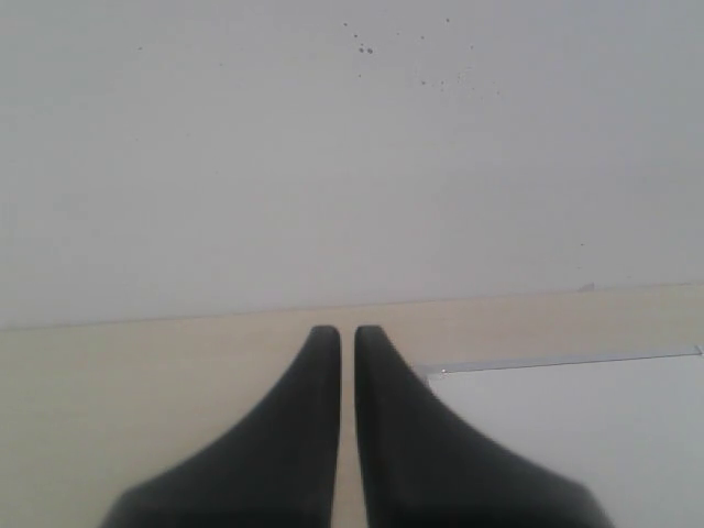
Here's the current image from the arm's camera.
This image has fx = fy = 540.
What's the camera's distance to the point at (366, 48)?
58.8 cm

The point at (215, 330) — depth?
65.7 cm

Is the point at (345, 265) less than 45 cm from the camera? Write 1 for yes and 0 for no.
0

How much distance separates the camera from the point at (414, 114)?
62.3 cm

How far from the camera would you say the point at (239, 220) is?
66.7 cm

